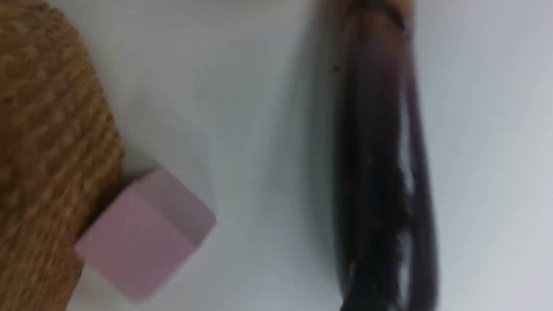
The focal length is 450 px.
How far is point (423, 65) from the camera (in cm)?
19.2
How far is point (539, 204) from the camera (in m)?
0.20
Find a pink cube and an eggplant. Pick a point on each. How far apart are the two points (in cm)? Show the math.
Pink cube: pixel (144, 234), depth: about 16.9 cm
Eggplant: pixel (384, 183), depth: about 16.8 cm
Gap across the image: about 9.2 cm
Depth gap = 16.9 - 16.8 = 0.1 cm
Total distance = sqrt(gap across the image^2 + depth gap^2) = sqrt(9.2^2 + 0.1^2) = 9.2 cm
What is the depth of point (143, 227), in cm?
16.9
